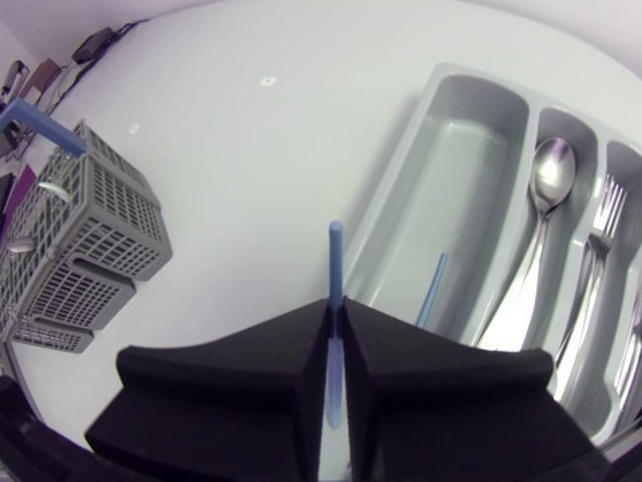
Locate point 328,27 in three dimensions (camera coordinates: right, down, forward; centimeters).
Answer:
(0.6, -29.9, 35.2)

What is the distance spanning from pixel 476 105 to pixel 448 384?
0.251 m

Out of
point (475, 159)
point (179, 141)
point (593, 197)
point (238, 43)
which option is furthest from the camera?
point (238, 43)

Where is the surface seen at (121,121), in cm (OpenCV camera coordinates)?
(-35.3, -20.1, 41.6)

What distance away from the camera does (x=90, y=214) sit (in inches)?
7.33

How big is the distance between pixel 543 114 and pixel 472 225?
11.0 cm

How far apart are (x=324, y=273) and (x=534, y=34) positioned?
0.421 metres

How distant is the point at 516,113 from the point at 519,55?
6.47 inches

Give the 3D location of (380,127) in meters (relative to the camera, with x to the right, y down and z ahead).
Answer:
(0.055, -0.106, 0.269)

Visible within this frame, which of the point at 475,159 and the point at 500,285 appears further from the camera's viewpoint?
the point at 475,159

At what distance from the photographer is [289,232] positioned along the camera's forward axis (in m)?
0.255

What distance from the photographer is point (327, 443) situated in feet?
0.610

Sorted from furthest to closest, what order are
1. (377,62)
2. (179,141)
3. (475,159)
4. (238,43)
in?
(238,43), (179,141), (377,62), (475,159)

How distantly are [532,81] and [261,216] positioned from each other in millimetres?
329

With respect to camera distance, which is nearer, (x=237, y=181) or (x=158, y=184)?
(x=237, y=181)

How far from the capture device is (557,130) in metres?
0.181

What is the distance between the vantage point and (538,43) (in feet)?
0.850

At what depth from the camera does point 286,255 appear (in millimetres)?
249

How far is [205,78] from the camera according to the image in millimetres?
380

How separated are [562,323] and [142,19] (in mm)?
1168

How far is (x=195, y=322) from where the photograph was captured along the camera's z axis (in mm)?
250

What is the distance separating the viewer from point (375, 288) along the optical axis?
0.219 meters

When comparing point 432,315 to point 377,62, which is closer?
point 432,315
